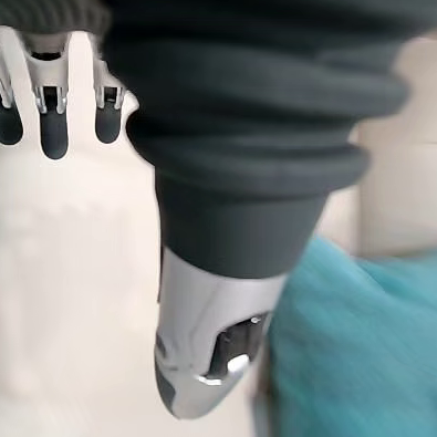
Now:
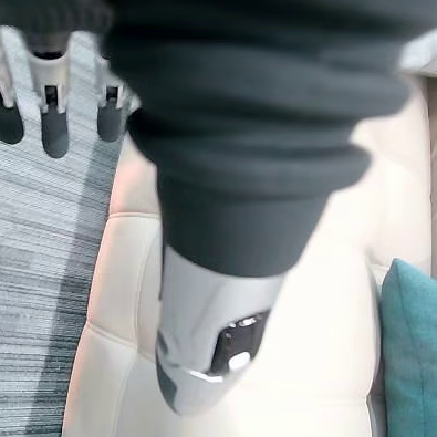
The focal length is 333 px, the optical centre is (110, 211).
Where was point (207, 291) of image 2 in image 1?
on the gripper
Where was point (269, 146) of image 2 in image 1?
on the gripper
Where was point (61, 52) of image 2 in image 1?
on the gripper
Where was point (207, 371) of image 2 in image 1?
on the gripper
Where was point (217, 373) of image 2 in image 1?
on the gripper
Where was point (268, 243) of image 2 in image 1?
on the gripper
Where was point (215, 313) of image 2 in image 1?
on the gripper
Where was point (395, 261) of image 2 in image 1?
hidden
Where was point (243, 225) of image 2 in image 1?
on the gripper
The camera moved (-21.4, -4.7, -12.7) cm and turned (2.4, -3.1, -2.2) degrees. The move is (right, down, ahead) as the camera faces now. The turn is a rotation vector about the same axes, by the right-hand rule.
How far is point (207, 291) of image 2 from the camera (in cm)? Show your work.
Match in image 1: it moves with the camera, so can't triangulate
Depth by eye ≈ 6.4 cm
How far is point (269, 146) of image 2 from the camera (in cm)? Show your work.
Match in image 1: it moves with the camera, so can't triangulate
Depth by eye ≈ 5.2 cm
